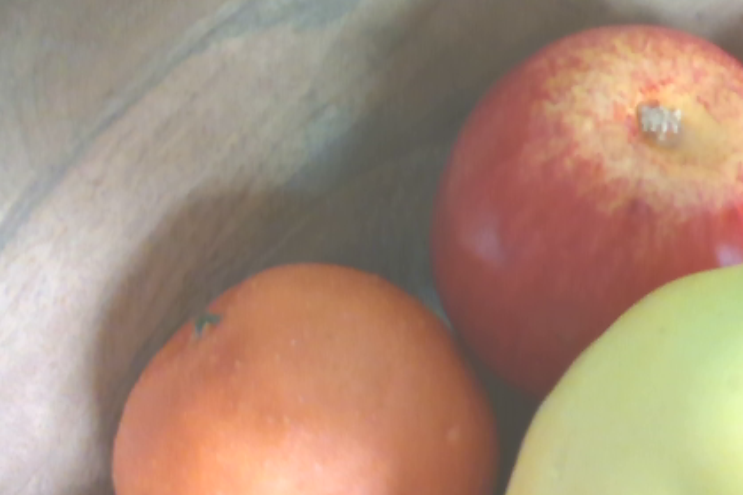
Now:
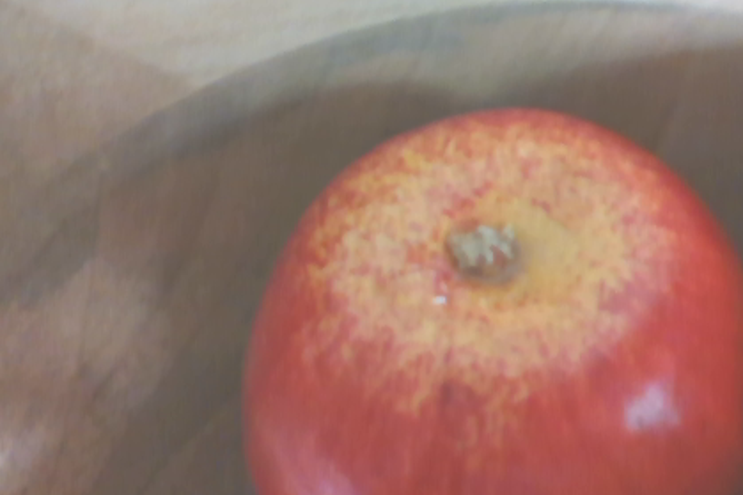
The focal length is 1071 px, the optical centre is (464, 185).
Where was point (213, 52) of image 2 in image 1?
out of view
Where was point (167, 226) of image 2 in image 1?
[407, 7]
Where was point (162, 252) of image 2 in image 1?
[395, 26]
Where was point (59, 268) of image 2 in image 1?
[328, 10]
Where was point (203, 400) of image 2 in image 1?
[377, 150]
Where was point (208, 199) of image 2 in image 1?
out of view
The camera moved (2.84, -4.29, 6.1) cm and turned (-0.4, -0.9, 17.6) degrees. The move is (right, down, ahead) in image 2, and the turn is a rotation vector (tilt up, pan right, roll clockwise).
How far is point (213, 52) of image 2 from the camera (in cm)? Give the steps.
In image 1: out of view, so can't triangulate
Depth ~ 16.3 cm
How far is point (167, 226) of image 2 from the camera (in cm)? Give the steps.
In image 1: (407, 7)
Lens distortion: small
Without the rotation = (407, 7) rotated by (0.4, 0.9, -17.6) degrees = (371, 23)
Disparity in x = 371 - 167 = 204 px
Pixels from centre = 371 - 464 = -93 px
Depth = (focal length * move right - pixels from centre * move ahead) / disparity = (1071 * 2.84 - (-93) * 6.1) / 204 = (3041.64 - (-567.3)) / 204 = 3608.94 / 204 = 17.7 cm
